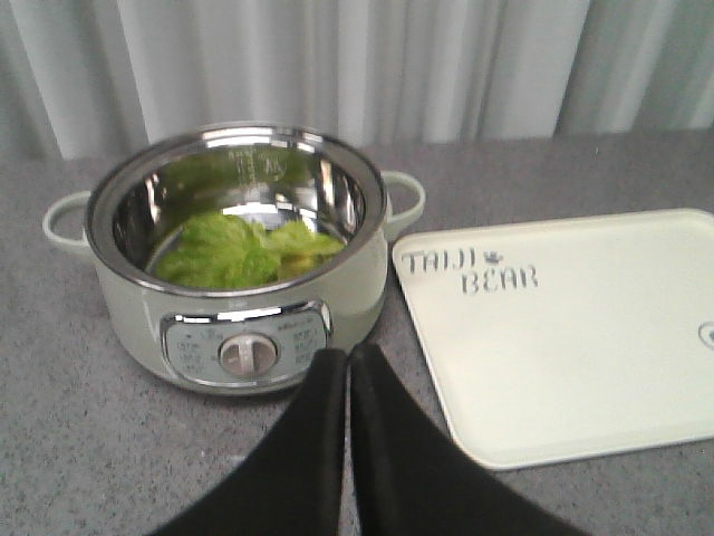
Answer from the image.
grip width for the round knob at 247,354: 1.5 in
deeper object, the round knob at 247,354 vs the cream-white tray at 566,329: The cream-white tray
